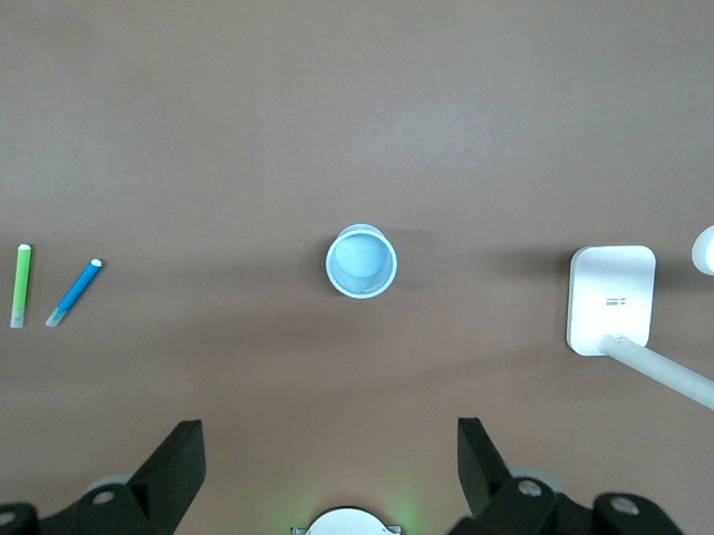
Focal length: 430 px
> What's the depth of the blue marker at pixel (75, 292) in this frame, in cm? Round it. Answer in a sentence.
The estimated depth of the blue marker at pixel (75, 292) from the camera is 65 centimeters.
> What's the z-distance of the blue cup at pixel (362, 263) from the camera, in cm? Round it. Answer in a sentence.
From where the picture was taken, the blue cup at pixel (362, 263) is about 64 centimeters away.
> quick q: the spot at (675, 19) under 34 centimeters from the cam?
No
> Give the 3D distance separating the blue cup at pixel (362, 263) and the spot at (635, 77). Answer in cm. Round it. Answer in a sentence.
The spot at (635, 77) lies at a distance from the blue cup at pixel (362, 263) of about 47 centimeters.
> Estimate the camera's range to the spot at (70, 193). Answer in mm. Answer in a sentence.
The spot at (70, 193) lies at roughly 634 millimeters from the camera.
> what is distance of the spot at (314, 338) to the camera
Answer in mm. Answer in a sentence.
Relative to the camera, the spot at (314, 338) sits at a depth of 673 millimeters.
